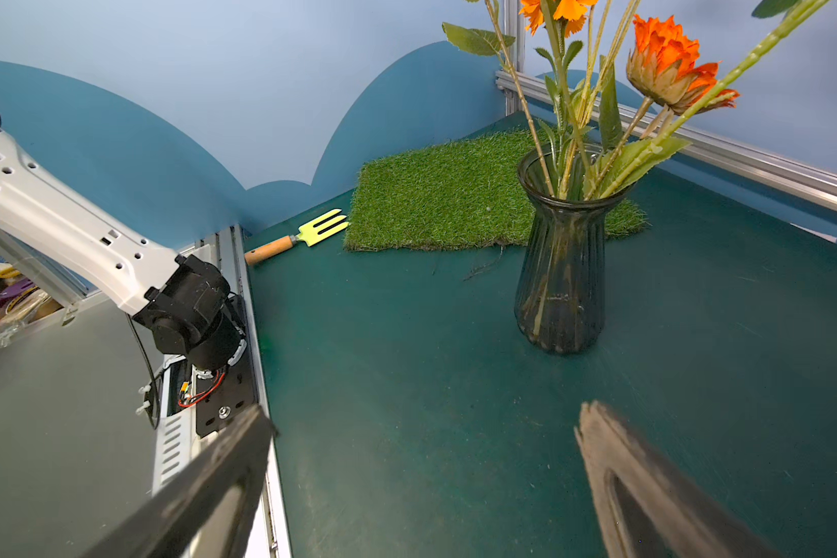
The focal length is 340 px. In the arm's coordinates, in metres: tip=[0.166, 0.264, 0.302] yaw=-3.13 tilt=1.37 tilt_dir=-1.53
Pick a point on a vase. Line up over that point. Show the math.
Vase: pixel (560, 275)
Spot straight below the gripper: below the image
Error right in the image ≈ 0.122 m
Error up in the image ≈ 0.216 m
Image right, in the arm's axes = (cos(yaw), sin(yaw)) = (cos(-3.13), sin(-3.13)) = (-1.000, -0.012)
Image up, in the arm's axes = (-sin(yaw), cos(yaw)) = (0.012, -1.000)
Move = error right × image right + error up × image up = 0.122 × (-1.000, -0.012) + 0.216 × (0.012, -1.000) = (-0.119, -0.217) m
New position = tip + move = (0.166, 0.264) + (-0.119, -0.217) = (0.047, 0.047) m
Distance to move = √((-0.119)² + (-0.217)²) = 0.247 m
Lined up before moving (within 0.02 m)? 0.247 ≥ 0.02, so no
